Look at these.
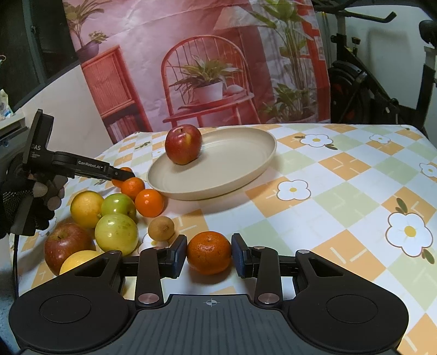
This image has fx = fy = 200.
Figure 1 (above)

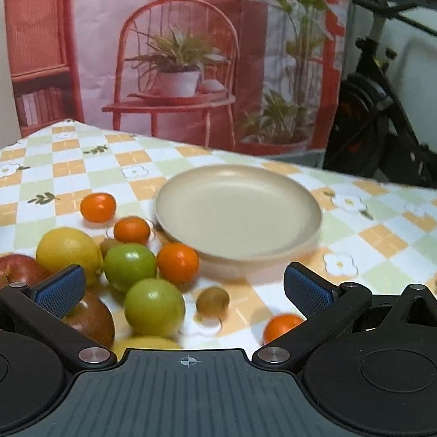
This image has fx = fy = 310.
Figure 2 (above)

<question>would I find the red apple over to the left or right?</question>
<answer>left</answer>
